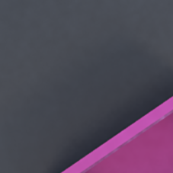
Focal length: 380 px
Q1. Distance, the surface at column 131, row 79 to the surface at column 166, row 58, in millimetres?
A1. Estimated: 17 millimetres.

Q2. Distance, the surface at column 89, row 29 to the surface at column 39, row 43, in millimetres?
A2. Estimated: 22 millimetres.

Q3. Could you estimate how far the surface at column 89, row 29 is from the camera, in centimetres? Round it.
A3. It's 16 centimetres away.

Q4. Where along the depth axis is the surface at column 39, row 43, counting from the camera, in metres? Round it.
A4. 0.16 metres, roughly.

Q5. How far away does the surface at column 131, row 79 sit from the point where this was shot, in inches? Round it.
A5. I'd say 6 inches.

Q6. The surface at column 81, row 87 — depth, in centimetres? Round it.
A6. The depth is 16 centimetres.

